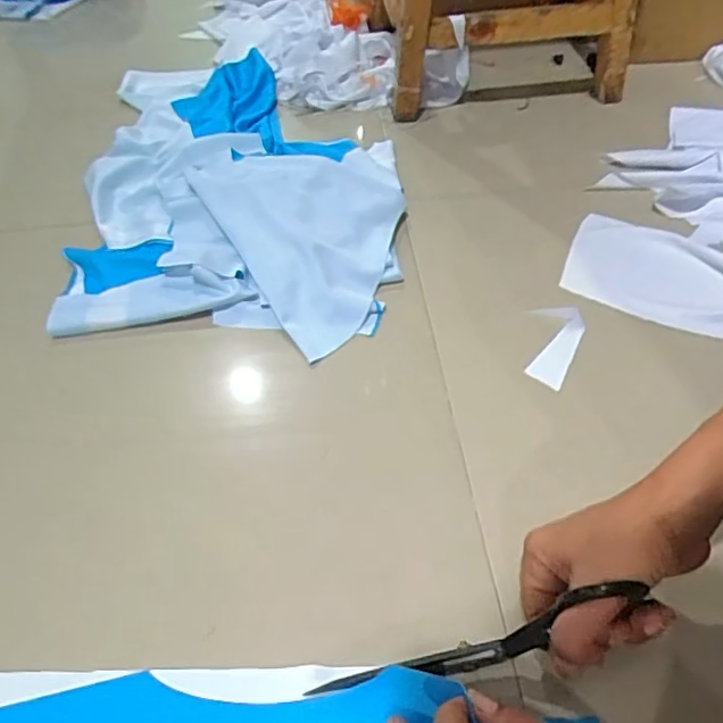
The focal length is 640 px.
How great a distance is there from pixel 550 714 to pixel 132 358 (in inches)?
17.96

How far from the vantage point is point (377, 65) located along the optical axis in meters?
0.920

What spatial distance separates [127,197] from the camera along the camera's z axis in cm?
73.8

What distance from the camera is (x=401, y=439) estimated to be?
55.2cm

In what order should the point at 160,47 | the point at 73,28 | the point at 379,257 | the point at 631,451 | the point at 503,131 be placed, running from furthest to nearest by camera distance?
1. the point at 160,47
2. the point at 73,28
3. the point at 503,131
4. the point at 379,257
5. the point at 631,451

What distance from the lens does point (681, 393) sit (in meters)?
0.568

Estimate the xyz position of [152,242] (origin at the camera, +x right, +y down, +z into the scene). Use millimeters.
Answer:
(-218, -124, 665)

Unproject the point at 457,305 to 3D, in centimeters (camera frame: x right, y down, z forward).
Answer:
(10.0, -5.8, 66.2)

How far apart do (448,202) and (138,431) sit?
447 mm

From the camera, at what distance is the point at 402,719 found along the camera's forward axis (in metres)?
0.381

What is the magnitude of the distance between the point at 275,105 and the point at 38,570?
656 millimetres

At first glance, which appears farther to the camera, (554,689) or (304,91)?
(304,91)

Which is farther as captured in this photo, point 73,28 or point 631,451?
point 73,28

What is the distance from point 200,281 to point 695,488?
469 millimetres

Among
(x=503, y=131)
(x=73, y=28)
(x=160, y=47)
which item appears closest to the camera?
(x=503, y=131)

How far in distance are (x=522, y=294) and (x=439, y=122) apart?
0.342m

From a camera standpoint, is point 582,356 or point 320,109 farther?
point 320,109

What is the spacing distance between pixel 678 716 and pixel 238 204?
0.565 metres

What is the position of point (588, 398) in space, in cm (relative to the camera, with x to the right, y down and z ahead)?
(20.4, 3.3, 57.2)

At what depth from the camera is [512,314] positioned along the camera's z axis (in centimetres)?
64.5

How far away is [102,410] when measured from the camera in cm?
57.6

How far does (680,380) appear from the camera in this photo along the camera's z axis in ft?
1.890

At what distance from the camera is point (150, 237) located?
671mm
